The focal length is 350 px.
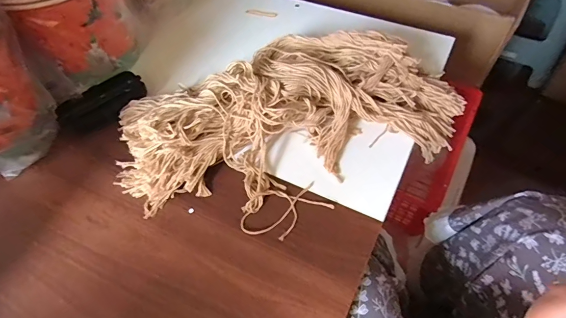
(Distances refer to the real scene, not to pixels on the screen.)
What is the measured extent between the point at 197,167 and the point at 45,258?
17.8 cm

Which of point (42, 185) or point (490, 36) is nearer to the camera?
point (42, 185)

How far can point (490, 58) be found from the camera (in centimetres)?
76.9

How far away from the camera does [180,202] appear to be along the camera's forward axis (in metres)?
0.389

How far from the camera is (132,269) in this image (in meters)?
0.346

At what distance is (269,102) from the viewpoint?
1.266 feet

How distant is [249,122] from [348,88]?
122 mm

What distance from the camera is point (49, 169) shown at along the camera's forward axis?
42.0 cm

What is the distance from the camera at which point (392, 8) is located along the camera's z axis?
83.9 centimetres

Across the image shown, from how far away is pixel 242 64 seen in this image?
408 mm

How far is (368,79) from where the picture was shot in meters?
0.416

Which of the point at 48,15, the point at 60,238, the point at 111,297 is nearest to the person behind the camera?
the point at 111,297

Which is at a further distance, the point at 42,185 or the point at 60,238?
the point at 42,185

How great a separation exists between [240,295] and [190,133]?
0.574 feet

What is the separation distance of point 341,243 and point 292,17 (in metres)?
0.404

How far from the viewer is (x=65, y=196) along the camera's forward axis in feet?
1.308

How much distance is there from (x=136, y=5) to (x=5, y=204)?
0.330 metres

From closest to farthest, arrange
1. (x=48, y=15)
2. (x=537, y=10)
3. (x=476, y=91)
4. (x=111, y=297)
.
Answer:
1. (x=111, y=297)
2. (x=48, y=15)
3. (x=476, y=91)
4. (x=537, y=10)

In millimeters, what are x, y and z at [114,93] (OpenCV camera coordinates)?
(-227, -89, 472)

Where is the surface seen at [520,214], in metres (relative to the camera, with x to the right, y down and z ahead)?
(0.259, 0.061, 0.382)

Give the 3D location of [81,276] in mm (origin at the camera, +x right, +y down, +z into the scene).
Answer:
(-197, 116, 343)

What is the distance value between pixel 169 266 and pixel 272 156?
0.544 ft

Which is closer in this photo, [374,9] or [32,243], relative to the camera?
[32,243]
